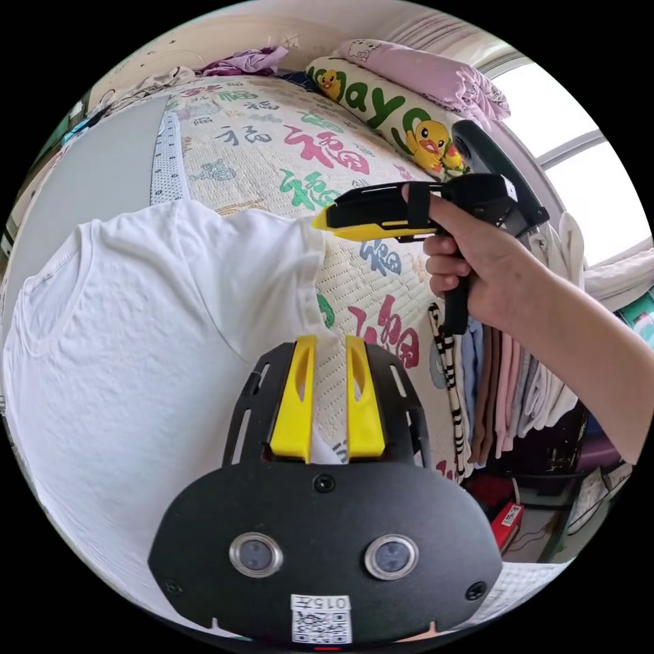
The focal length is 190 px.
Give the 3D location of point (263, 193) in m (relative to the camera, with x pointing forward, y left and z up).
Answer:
(0.210, 0.088, 0.189)

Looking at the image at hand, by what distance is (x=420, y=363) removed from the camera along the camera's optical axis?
0.856ft

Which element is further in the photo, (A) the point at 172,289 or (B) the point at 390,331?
(B) the point at 390,331

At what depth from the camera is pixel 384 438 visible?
0.063 m

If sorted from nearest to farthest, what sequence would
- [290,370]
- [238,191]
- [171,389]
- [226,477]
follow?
1. [226,477]
2. [290,370]
3. [171,389]
4. [238,191]

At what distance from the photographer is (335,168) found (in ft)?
0.944

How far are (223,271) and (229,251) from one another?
27 millimetres

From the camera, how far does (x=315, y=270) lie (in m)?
0.209

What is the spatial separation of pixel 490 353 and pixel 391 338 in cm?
16.7

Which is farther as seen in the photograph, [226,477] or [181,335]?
[181,335]

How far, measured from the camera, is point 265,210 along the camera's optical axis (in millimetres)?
205

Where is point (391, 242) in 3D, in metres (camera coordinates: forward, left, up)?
(0.289, -0.105, 0.152)

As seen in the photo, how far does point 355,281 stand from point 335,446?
7.57 inches

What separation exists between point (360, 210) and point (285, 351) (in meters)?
0.125

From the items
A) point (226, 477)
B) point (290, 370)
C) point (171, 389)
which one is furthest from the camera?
point (171, 389)

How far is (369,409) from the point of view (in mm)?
75

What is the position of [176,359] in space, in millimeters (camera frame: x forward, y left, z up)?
(129, 127, -22)

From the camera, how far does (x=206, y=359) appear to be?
141mm

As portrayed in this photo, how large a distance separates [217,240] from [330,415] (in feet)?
0.708

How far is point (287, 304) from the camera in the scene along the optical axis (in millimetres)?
188

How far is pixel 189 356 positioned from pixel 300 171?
317mm

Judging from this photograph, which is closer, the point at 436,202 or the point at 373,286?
the point at 436,202

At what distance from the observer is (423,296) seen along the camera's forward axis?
11.49 inches
